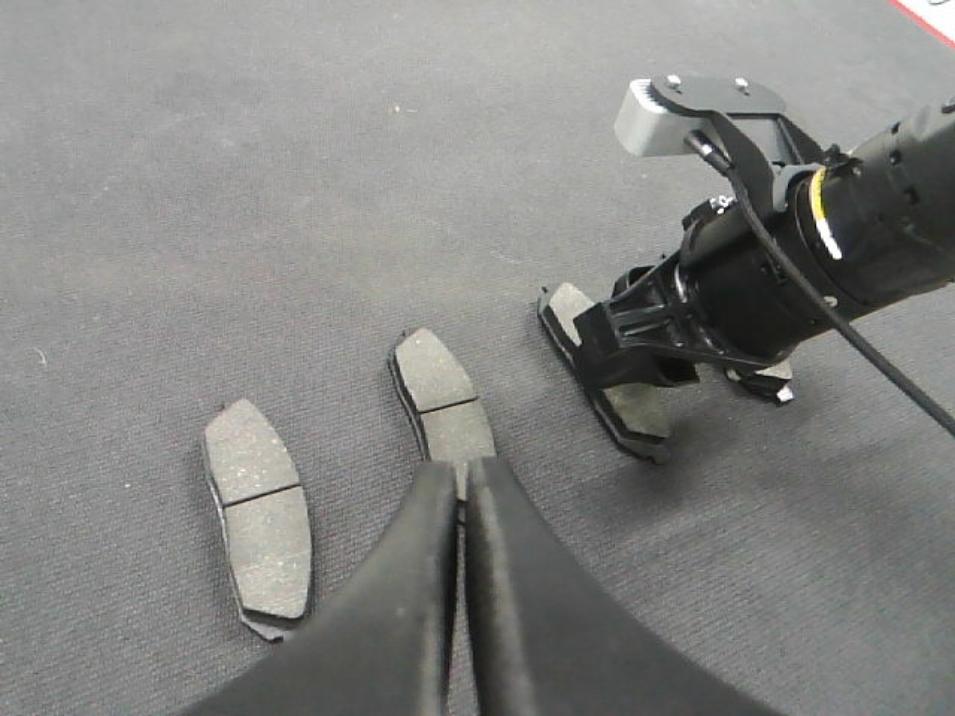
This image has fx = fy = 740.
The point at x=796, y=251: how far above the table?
5.5 in
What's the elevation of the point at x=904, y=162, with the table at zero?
7.3 in
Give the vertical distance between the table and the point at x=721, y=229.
4.9 in
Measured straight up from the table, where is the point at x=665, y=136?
5.8 in
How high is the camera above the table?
12.2 in
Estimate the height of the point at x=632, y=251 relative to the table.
0.0 in
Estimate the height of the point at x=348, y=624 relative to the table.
9.3 in
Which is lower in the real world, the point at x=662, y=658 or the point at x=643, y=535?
The point at x=643, y=535
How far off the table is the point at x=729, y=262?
4.6 in
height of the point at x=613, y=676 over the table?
9.8 in
